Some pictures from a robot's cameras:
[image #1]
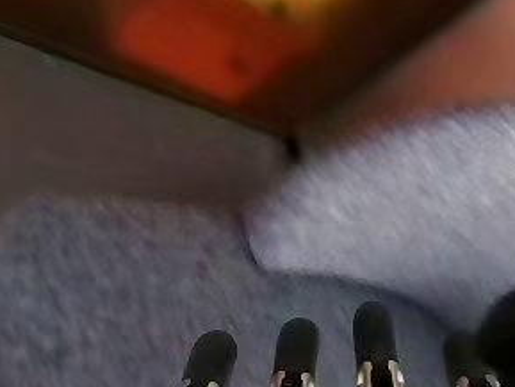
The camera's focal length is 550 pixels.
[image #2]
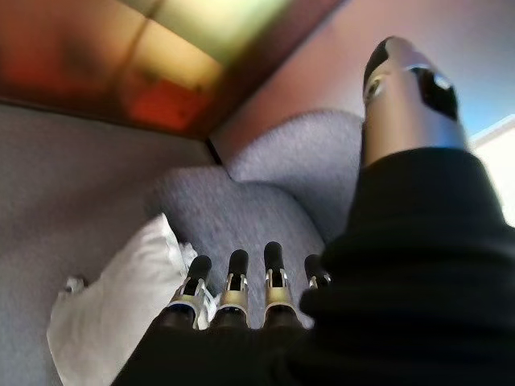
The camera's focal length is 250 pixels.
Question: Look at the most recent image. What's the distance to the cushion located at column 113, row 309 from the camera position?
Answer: 421 millimetres.

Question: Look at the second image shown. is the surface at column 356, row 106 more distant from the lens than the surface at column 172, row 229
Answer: Yes.

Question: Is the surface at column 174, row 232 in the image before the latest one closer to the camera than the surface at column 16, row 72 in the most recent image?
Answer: Yes.

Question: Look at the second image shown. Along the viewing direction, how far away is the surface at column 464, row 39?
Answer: 830 millimetres.

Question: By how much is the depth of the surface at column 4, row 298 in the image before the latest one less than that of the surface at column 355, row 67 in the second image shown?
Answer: 628 millimetres.

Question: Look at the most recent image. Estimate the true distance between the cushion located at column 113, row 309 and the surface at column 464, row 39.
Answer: 1272 millimetres.

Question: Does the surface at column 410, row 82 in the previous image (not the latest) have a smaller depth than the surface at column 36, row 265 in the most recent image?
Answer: No.

